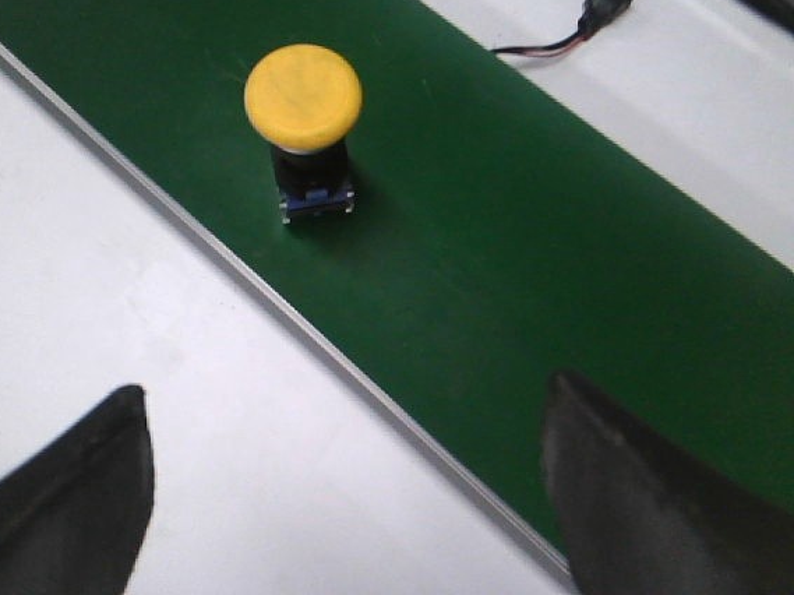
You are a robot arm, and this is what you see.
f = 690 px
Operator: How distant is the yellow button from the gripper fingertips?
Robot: 12.5 centimeters
